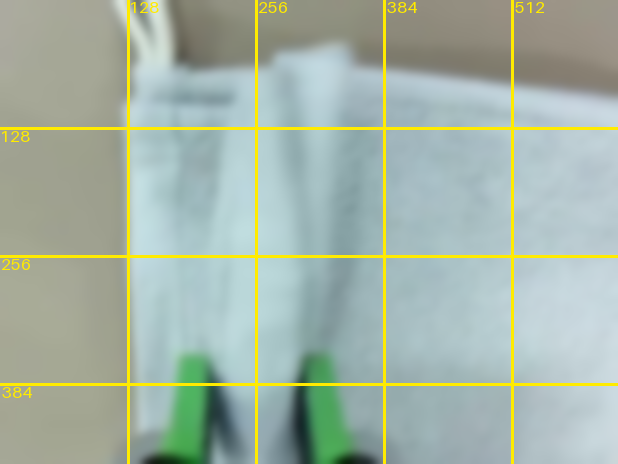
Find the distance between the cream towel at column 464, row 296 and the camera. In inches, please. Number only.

6.6

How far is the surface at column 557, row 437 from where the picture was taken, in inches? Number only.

7.1

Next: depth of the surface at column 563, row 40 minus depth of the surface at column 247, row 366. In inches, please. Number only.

1.0

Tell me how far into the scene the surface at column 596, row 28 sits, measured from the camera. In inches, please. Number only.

6.5

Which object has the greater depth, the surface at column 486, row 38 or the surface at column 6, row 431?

surface at column 6, row 431

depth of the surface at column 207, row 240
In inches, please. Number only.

7.3

